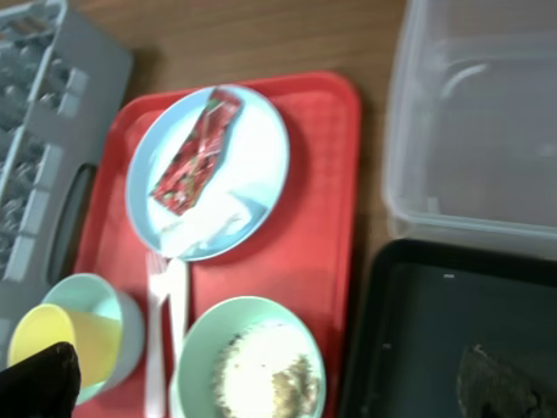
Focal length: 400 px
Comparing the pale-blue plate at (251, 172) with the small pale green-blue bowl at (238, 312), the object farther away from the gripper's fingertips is the pale-blue plate.
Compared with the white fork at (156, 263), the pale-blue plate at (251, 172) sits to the right in the photo.
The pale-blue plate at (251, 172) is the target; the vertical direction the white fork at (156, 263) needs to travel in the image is up.
